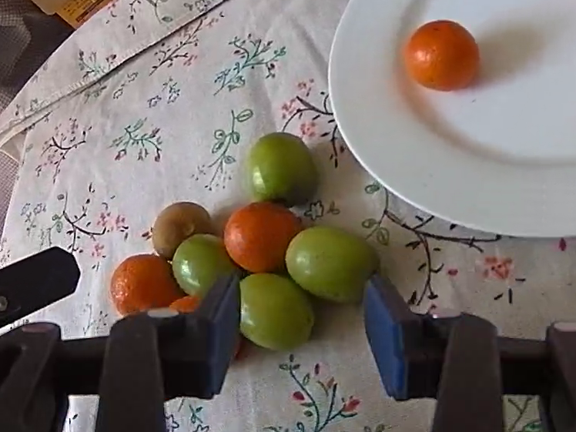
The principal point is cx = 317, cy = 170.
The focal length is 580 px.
**Question:** In the camera's frame, with x right, y down, z forward, what is the (x, y, z) position of the mandarin in cm?
**Answer:** (5.6, -3.9, 21.7)

